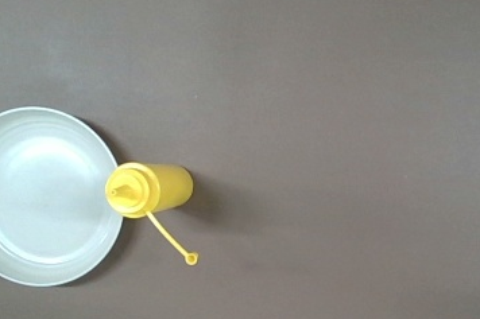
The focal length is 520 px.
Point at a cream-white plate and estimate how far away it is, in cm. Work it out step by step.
Location: (37, 220)
Opposite edges: (24, 109), (45, 285)
Apparent span = √((45 − 24)² + (285 − 109)²) = 177 px
Real span ≈ 19.6 cm
Distance from the camera = focal length × real span / apparent span = 520 × 19.6 / 177 = 57.6 cm
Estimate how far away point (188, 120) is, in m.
0.576
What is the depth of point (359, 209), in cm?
57.4
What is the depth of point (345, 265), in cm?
58.1
